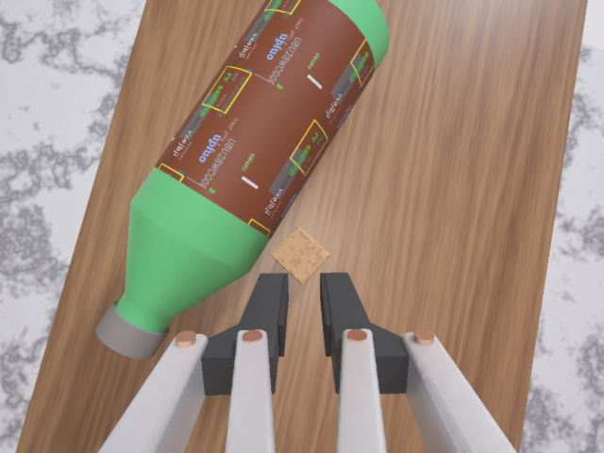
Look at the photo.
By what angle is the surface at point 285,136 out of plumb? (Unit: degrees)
56
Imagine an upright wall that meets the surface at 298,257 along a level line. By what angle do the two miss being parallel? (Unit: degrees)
90
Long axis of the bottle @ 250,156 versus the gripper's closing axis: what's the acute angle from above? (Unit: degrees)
58
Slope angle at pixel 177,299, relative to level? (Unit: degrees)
52
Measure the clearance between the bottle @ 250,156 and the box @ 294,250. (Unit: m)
0.006
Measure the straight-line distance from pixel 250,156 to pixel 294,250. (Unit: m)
0.045
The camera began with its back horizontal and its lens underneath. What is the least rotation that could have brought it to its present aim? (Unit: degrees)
6
